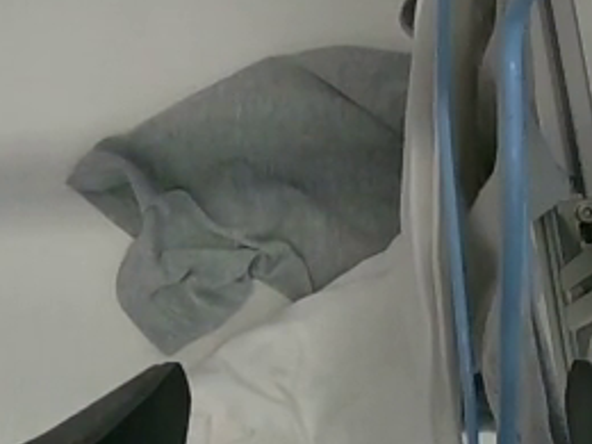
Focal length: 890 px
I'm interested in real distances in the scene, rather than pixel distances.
Please compute the straight-line distance between the spot at pixel <224, 162> and the spot at pixel <281, 260>. Answer: 7.0cm
How far is the spot at pixel <329, 208> from the spot at pixel <94, 372>? Answer: 17.4cm
Tell me if the spot at pixel <199, 108> is nearer to the camera than 90cm. Write 1 for yes and 0 for no. Answer: 1
What's the camera's distance to the spot at pixel <224, 162>? Answer: 55.7cm
How far is the spot at pixel <244, 12> located from the spot at pixel <165, 126>? Answer: 10.2cm
What's the depth of the spot at pixel <281, 260> in this frame? Answer: 54.6cm
Compute the depth of the spot at pixel <94, 372> in camera coordinates. Answer: 54.6cm
